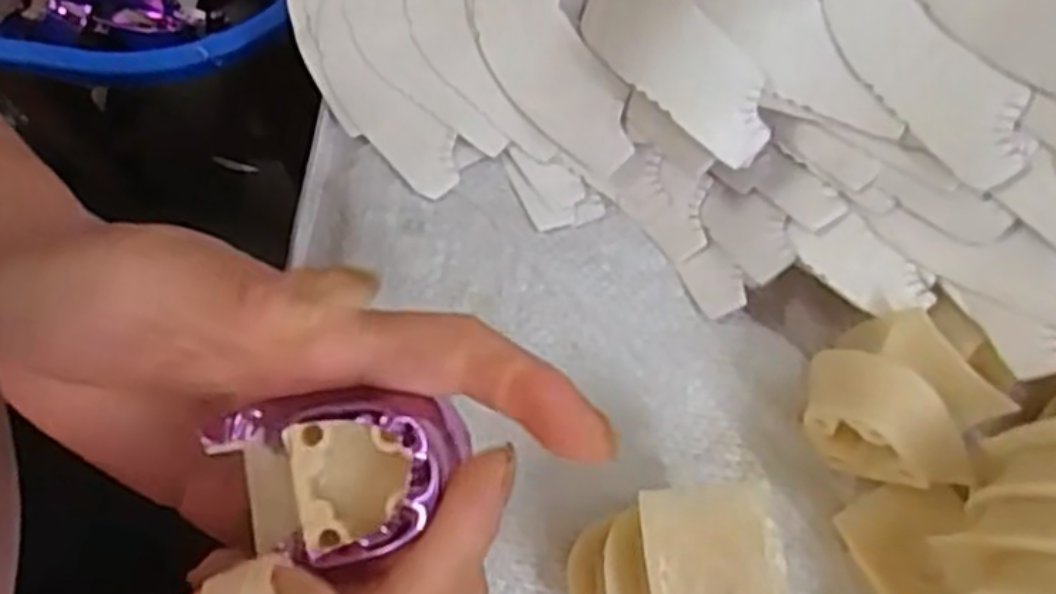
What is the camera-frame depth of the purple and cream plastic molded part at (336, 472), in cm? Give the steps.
Opposite edges: (202, 448), (470, 448)
Real span across the line of sight ≈ 5.7 cm
Span in the image = 470 - 202 = 268 px
Focal length ≈ 920 px
Depth = focal length · real span / span in the image = 920 · 5.7 / 268 = 19.6 cm
